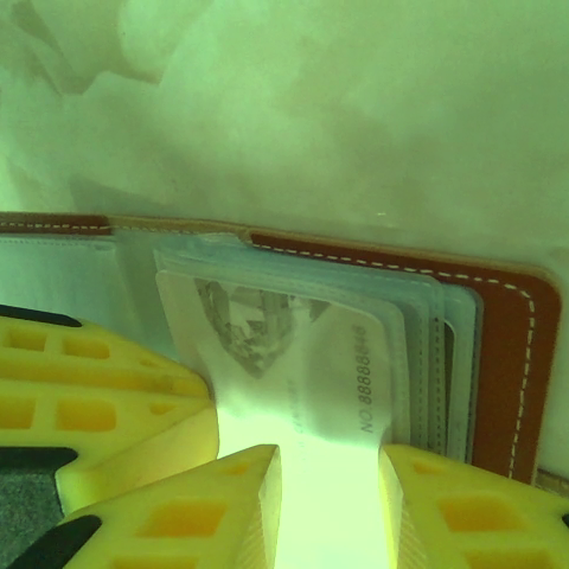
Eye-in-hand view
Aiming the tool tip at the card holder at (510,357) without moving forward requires 3 centimeters right and 3 centimeters up.
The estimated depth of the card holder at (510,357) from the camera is 8 centimeters.
